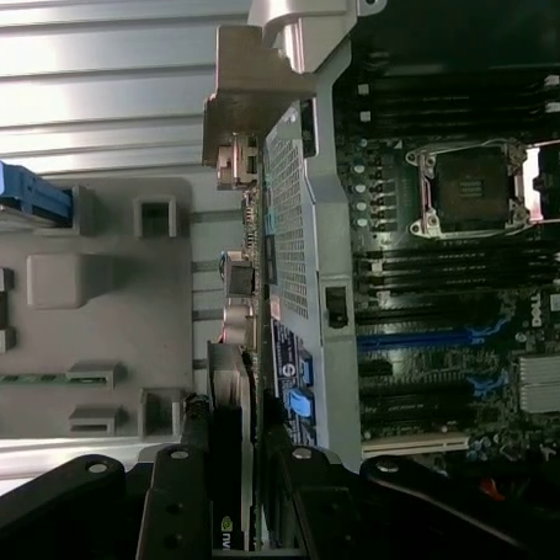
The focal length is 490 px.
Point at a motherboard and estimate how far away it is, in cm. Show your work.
Location: (474, 175)
Opposite edges: (470, 75), (470, 462)
Apparent size = 462 - 75 = 387 px
Real size ≈ 30.6 cm
Distance = focal length × real size / apparent size = 490 × 30.6 / 387 = 38.7 cm
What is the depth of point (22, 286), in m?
0.388
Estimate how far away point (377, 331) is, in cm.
38.2
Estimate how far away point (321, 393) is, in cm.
23.6
